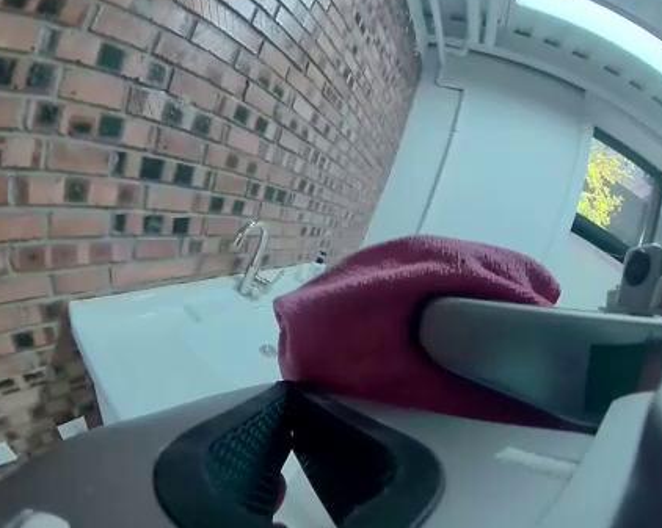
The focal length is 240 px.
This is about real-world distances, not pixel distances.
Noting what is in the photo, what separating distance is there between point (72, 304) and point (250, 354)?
414mm

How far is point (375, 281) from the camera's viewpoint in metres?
0.10

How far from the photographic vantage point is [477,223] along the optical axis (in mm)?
1651

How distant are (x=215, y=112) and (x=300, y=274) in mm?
752

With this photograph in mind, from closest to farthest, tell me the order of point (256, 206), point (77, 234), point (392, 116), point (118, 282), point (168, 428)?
point (168, 428) < point (77, 234) < point (118, 282) < point (256, 206) < point (392, 116)

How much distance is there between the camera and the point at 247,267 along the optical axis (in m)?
0.70

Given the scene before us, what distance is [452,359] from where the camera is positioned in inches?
2.79

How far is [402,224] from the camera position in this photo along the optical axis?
1841mm

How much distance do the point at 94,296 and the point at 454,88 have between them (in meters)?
2.37

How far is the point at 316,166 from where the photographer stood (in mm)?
892

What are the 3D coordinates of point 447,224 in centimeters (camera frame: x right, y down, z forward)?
(87.4, -29.2, 172.5)

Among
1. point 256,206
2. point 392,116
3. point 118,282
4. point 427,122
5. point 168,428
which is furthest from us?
point 427,122

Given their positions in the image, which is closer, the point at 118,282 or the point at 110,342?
the point at 110,342

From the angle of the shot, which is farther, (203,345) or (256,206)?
(256,206)

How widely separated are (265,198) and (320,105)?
387mm

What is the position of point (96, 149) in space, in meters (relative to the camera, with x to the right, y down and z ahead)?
(-0.377, -0.201, 0.255)

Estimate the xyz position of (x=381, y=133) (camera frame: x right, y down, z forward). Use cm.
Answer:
(32.5, -78.2, 135.3)

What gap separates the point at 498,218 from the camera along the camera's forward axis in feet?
5.24

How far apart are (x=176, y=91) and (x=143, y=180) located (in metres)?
0.19

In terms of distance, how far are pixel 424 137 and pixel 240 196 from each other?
5.430 feet

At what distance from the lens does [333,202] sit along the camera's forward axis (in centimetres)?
116.5

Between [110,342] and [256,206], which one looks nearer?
[110,342]

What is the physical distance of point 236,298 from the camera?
2.190 ft
